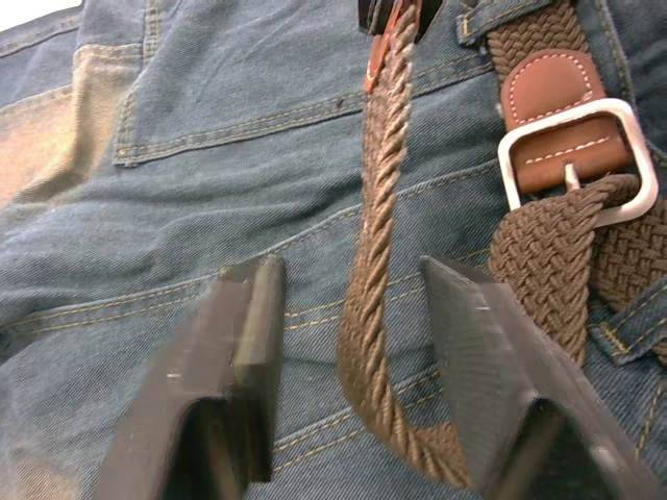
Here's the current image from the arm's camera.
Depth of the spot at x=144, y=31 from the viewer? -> Approximately 28.3 centimeters.
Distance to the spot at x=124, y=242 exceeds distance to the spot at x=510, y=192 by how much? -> Approximately 6.4 centimeters.
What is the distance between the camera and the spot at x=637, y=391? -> Approximately 12.0 centimeters.
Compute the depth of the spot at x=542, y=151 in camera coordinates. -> Approximately 15.1 centimeters.
